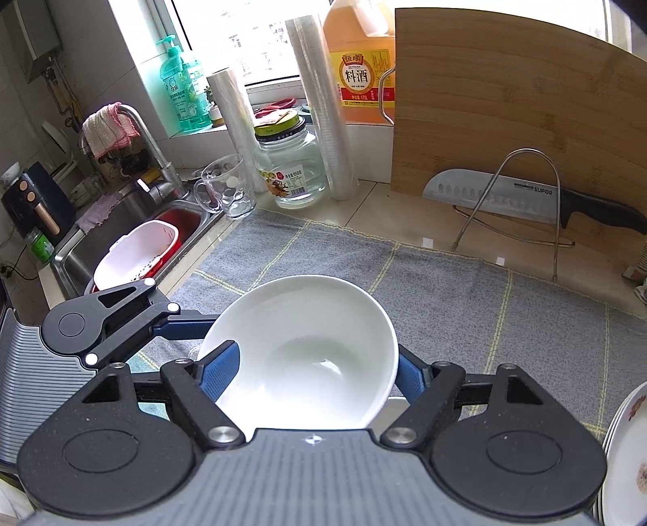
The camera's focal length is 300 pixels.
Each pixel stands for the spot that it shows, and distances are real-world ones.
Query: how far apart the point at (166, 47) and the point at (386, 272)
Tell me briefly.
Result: Best guess: 779 mm.
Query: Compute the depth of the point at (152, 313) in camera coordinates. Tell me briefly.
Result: The point at (152, 313) sits about 157 mm away.
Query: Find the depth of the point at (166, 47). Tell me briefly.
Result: Approximately 544 mm.
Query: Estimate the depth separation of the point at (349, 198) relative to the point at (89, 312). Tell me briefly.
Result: The point at (349, 198) is 339 mm farther back.
